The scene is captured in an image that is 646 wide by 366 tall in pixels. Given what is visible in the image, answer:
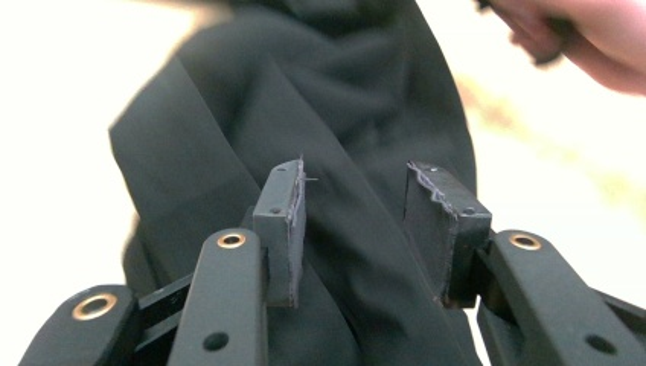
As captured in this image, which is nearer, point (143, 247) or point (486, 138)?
point (143, 247)

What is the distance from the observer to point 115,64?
201mm

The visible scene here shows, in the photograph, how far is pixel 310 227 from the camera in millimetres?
185

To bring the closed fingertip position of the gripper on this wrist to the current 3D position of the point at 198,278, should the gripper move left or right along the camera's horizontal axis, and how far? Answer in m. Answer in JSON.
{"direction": "left", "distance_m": 0.032}

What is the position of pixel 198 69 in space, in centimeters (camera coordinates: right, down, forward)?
(-7.7, -7.1, 20.4)

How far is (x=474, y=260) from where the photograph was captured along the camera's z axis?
0.07 m

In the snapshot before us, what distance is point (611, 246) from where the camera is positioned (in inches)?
8.98

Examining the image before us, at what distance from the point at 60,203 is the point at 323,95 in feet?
0.52

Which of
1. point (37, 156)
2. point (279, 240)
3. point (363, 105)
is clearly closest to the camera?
point (279, 240)

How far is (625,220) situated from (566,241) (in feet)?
0.23

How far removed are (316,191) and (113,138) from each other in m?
0.12

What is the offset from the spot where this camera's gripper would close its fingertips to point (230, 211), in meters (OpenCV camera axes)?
(-0.058, 0.013, 0.061)

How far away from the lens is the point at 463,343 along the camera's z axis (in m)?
0.17

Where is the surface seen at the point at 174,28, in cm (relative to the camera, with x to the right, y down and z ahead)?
(-10.2, -10.6, 22.5)

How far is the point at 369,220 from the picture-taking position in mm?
185

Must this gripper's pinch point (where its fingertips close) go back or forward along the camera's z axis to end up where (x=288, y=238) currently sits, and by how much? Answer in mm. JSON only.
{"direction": "back", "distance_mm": 36}

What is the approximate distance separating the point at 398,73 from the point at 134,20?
0.18 m

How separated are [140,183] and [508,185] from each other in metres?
0.23

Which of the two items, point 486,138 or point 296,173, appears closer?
point 296,173

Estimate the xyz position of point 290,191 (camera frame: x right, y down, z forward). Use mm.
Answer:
(-9, 2, 86)

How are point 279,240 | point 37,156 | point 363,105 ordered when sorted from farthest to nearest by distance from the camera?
1. point 363,105
2. point 37,156
3. point 279,240

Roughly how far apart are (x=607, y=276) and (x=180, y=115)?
0.934 ft

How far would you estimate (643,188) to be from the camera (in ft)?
0.89

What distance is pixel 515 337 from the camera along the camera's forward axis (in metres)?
0.06

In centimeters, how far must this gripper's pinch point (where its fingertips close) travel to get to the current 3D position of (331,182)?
8.1

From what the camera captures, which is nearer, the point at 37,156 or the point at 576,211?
the point at 37,156

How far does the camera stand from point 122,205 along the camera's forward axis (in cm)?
16.5
